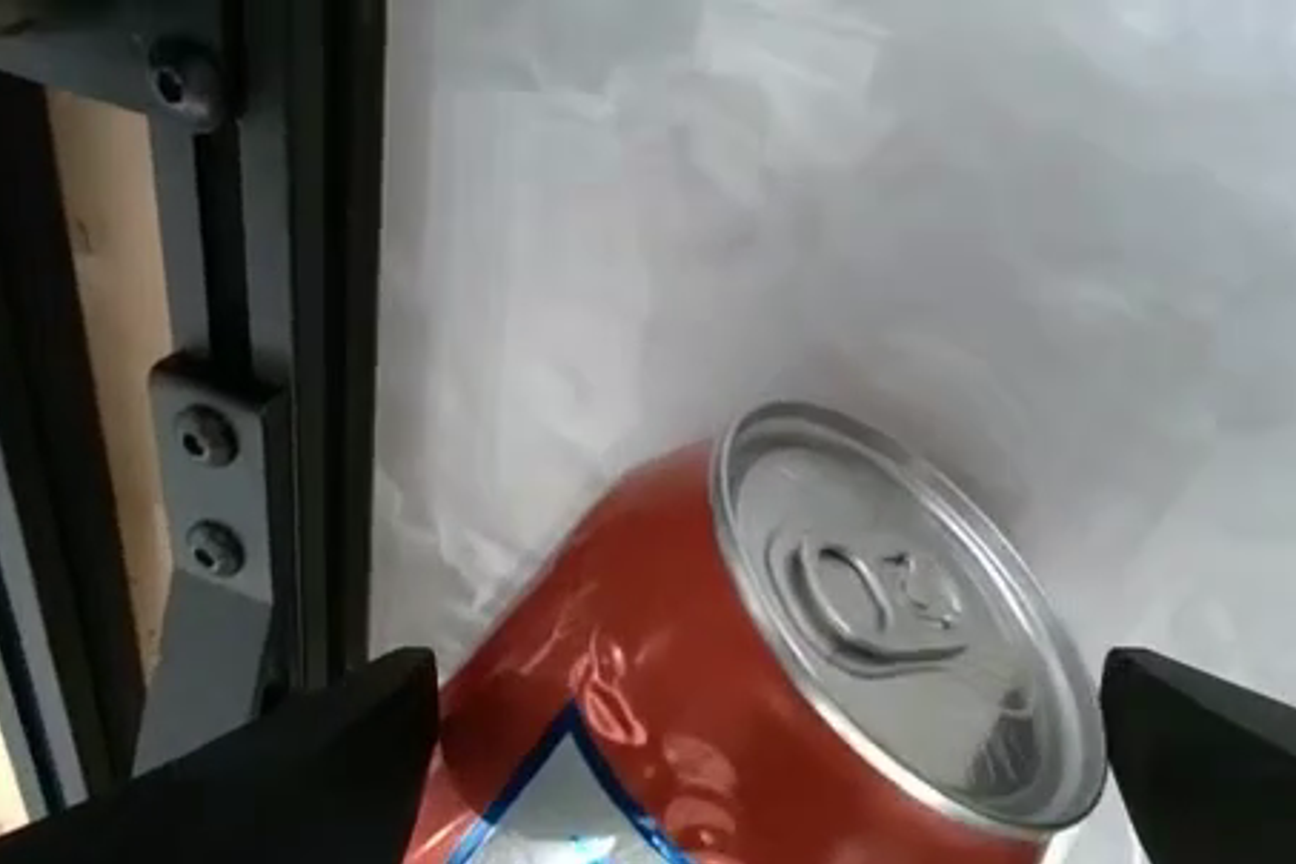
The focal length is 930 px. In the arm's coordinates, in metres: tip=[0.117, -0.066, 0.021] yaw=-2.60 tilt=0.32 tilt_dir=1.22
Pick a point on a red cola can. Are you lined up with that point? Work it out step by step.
Red cola can: at (771, 759)
Spot straight below the gripper: (759, 685)
Gap right in the picture ≈ 0.005 m
Gap up in the picture ≈ 0.014 m, after correcting for the viewing angle (in raw pixels, the point is below the landing spot)
Picture right, in the arm's axes = (cos(yaw), sin(yaw)) = (cos(-2.60), sin(-2.60)) = (-0.857, -0.516)
Picture up, in the arm's axes = (-sin(yaw), cos(yaw)) = (0.516, -0.857)
Move = gap right × picture right + gap up × picture up = 0.005 × (-0.857, -0.516) + 0.014 × (0.516, -0.857) = (0.003, -0.015) m
Goal = tip + move = (0.117, -0.066) + (0.003, -0.015) = (0.120, -0.081) m
Length of the move = √(0.003² + (-0.015)²) = 0.015 m
Lined up (within 0.02 m)? 0.015 < 0.02, so yes
